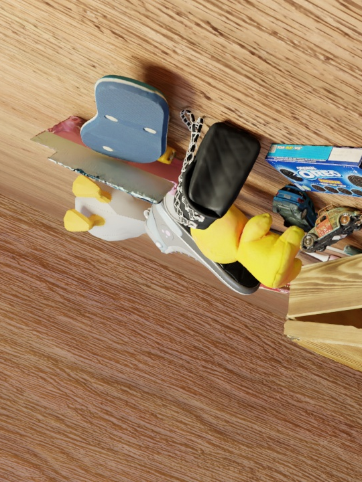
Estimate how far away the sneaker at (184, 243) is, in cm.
116.7
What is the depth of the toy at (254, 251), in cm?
96.5
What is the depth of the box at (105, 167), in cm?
94.9
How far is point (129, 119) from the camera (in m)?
0.77
